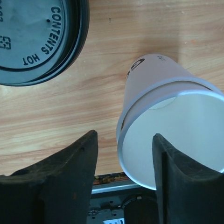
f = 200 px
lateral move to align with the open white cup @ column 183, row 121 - right: 5.8 cm
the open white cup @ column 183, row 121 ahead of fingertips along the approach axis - 4.0 cm
